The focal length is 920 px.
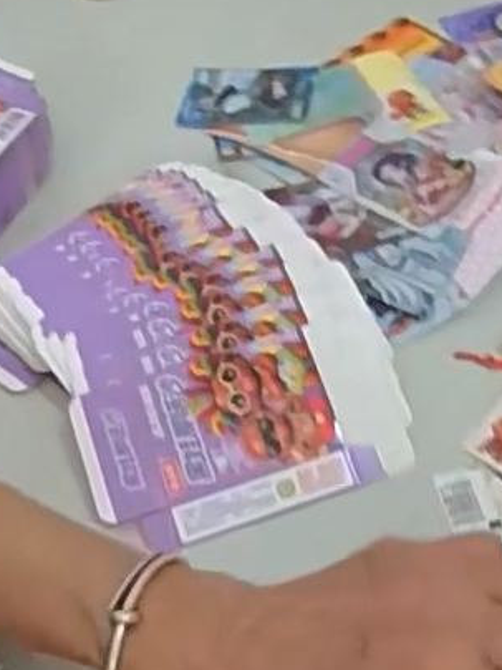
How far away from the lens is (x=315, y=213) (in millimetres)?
546

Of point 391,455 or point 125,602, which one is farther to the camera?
point 391,455

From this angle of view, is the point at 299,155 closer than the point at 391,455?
No

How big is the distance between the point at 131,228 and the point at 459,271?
0.588ft

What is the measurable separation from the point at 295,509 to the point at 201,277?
5.13 inches

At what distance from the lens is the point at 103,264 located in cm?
48.6

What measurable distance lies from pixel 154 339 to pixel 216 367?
1.39 inches

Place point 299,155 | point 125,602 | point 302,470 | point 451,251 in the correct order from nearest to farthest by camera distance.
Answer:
point 125,602, point 302,470, point 451,251, point 299,155

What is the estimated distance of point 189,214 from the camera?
19.67 inches

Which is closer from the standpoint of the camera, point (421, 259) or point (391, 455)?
point (391, 455)

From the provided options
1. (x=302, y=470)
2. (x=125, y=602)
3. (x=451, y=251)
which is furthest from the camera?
(x=451, y=251)

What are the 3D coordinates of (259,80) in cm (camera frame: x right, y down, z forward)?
(0.6, -17.1, 62.6)

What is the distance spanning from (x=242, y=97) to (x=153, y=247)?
0.175 meters

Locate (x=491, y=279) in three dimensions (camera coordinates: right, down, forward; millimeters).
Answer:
(131, -30, 497)

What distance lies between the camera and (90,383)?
17.83 inches

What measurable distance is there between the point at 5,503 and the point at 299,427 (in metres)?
0.154

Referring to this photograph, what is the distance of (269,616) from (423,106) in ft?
1.305

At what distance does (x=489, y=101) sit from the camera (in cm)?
57.5

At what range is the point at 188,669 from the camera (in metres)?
0.265

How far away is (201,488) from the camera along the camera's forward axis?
1.422 ft

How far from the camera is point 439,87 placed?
59.6 cm

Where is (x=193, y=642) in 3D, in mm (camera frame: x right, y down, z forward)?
(-17, 91, 270)

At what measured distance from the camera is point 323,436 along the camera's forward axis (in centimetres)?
44.0
